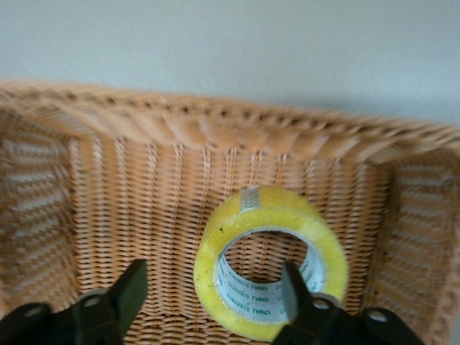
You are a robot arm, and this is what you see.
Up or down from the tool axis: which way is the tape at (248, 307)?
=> Down
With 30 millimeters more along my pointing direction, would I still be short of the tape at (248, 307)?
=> yes
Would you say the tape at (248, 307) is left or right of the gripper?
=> Right!
